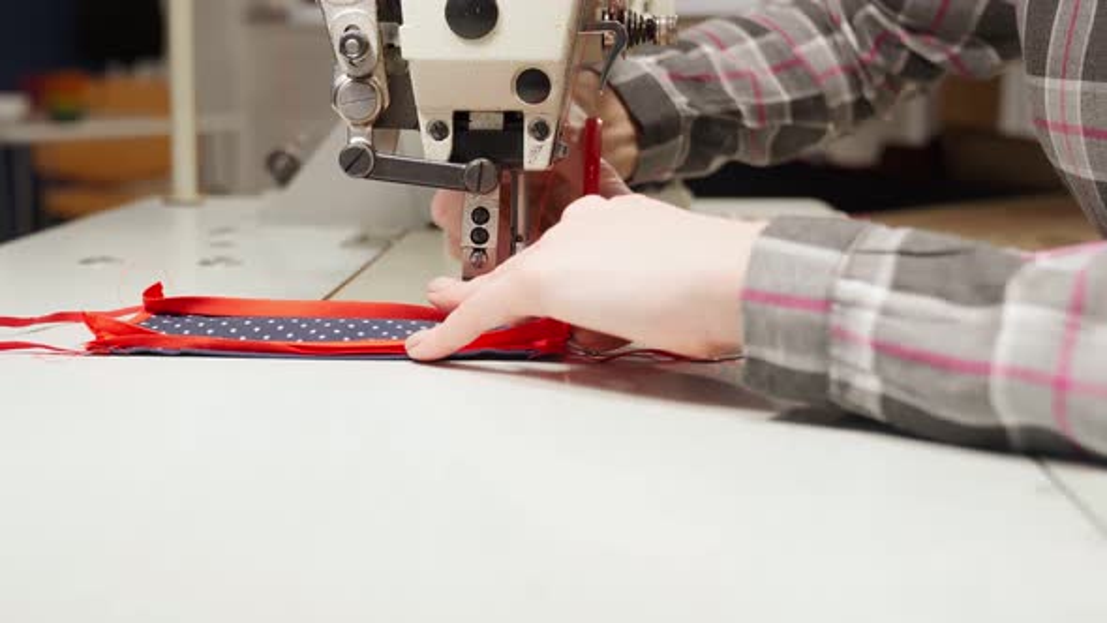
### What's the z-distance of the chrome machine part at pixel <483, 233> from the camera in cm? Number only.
95.9

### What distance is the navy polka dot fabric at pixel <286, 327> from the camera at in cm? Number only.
94.0

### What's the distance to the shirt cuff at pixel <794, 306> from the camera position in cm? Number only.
77.5

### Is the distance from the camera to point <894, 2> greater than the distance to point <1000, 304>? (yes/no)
yes

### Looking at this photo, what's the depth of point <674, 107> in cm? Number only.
123.6

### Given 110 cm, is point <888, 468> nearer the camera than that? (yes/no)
yes

